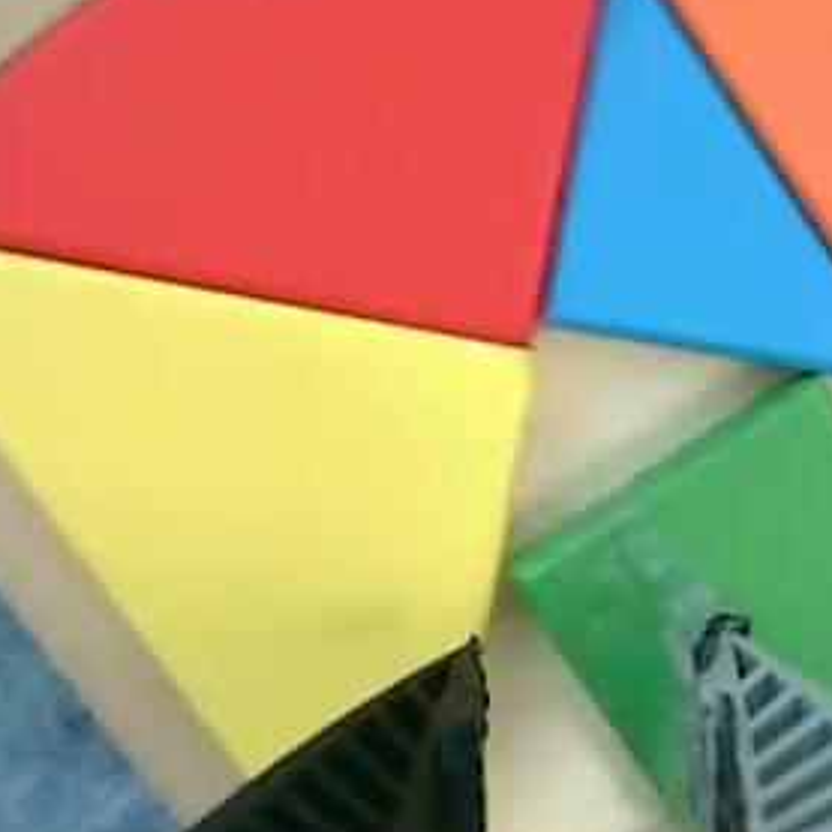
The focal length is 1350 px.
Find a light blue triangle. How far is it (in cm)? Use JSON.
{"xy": [686, 247], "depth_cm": 12.1}
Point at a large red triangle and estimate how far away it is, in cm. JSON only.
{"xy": [310, 109], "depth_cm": 12.1}
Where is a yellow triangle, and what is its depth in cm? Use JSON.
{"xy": [277, 479], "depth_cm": 12.8}
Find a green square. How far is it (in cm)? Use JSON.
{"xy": [773, 524], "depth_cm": 12.6}
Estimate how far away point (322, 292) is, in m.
0.124
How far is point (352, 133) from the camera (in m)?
0.121
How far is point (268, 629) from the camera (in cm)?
13.1
